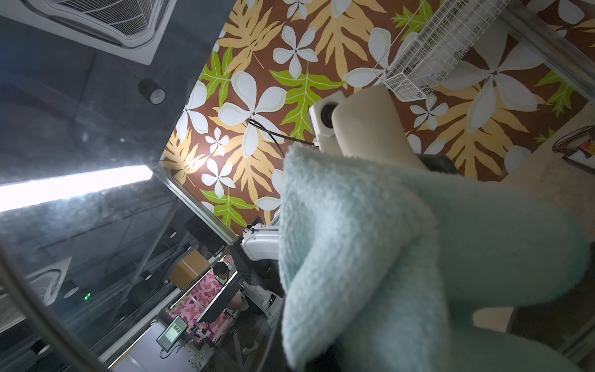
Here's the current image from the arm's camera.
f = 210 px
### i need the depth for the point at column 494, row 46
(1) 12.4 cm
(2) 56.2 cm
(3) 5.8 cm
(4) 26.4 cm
2

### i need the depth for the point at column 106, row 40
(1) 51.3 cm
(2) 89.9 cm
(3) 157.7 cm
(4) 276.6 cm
3

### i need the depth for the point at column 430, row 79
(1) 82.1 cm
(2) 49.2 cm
2

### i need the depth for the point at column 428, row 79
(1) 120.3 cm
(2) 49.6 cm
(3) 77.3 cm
2

